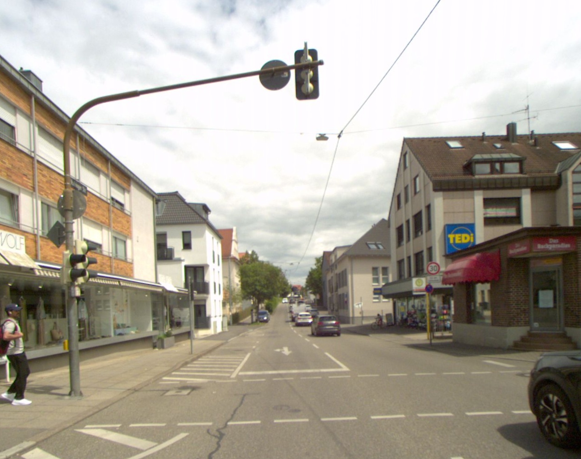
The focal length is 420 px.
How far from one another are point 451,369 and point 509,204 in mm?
21920

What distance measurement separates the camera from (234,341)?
28.6m

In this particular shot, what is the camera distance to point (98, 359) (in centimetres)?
1433

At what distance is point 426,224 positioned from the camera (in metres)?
31.5

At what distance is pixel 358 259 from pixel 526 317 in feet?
117

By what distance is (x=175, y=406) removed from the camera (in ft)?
25.0

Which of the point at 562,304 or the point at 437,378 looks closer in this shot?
the point at 437,378

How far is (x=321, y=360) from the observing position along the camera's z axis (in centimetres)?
1460

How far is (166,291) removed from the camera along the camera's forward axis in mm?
22017

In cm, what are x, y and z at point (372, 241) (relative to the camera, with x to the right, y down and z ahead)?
(1017, 172, 5310)

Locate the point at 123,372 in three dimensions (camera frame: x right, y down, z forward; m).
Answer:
(-5.06, 4.31, 12.10)

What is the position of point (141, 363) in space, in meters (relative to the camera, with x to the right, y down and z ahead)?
(-5.30, 4.74, 14.26)

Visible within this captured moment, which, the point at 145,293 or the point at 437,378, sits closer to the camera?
the point at 437,378

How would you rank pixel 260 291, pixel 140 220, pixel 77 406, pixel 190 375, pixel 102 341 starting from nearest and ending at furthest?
pixel 77 406 → pixel 190 375 → pixel 102 341 → pixel 140 220 → pixel 260 291

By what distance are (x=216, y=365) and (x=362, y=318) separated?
37.0m

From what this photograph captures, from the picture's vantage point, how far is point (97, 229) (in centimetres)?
2082

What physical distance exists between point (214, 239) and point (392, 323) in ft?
64.7

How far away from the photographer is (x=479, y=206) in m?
29.6

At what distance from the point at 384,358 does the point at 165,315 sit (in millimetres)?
13045

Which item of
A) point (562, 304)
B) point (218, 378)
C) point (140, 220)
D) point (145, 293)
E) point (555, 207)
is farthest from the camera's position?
point (555, 207)

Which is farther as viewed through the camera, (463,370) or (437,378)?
(463,370)

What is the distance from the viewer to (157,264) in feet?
94.9

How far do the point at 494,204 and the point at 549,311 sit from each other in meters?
17.0
